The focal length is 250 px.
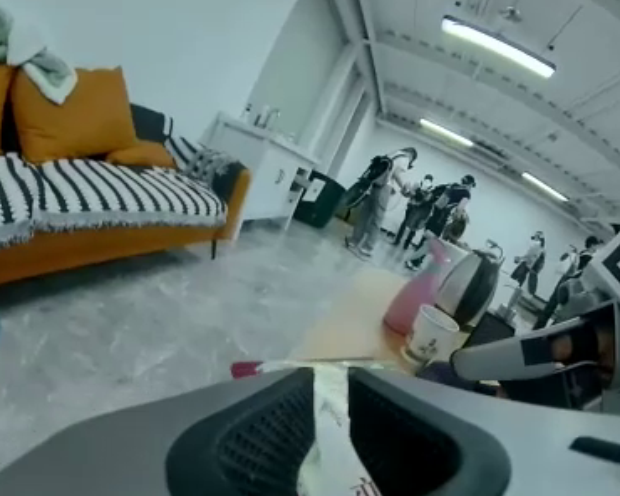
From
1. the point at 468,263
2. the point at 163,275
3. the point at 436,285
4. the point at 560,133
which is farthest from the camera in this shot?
the point at 560,133

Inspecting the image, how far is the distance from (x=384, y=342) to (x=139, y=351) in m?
0.72

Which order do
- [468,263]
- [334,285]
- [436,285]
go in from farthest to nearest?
[334,285] > [468,263] > [436,285]

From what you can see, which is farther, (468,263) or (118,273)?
(118,273)

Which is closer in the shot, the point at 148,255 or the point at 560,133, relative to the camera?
the point at 148,255

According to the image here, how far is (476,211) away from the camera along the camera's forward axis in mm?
4915

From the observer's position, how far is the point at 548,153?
3.51 meters

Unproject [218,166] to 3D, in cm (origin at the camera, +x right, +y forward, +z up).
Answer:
(-46.3, 122.4, 40.6)

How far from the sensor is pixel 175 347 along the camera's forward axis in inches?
30.40

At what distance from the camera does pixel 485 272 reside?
0.58m

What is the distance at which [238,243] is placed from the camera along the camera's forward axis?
1.85 m

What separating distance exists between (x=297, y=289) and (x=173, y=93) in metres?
1.40

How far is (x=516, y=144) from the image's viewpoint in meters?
3.97

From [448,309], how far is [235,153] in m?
1.64

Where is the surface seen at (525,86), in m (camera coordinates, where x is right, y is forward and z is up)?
(2.809, 2.339, 2.179)

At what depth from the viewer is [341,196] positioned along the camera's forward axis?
3.32 meters

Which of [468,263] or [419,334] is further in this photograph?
[468,263]

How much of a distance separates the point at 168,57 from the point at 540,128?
495.9cm

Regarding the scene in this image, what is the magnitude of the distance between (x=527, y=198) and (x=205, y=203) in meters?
6.37

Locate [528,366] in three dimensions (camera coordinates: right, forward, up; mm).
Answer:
(143, 125, -80)

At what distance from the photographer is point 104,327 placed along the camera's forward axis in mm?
698

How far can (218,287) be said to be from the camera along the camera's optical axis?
122.4 cm

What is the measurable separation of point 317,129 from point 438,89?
8.073 ft
